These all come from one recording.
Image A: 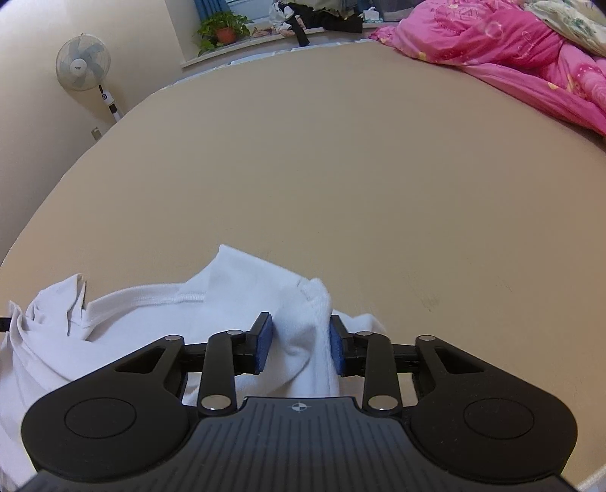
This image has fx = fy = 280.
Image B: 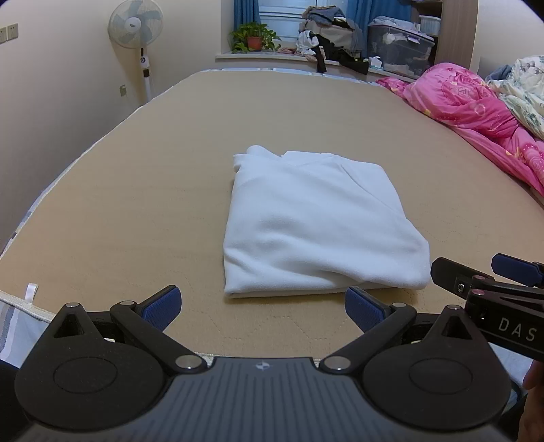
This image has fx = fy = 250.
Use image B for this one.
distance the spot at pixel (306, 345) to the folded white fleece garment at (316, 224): 150 mm
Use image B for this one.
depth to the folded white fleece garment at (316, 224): 324 mm
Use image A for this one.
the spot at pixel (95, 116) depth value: 1657 mm
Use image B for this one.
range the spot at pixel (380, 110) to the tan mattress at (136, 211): 1017 mm
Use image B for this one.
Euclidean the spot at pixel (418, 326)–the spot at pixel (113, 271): 355 mm
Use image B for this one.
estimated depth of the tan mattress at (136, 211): 400 mm
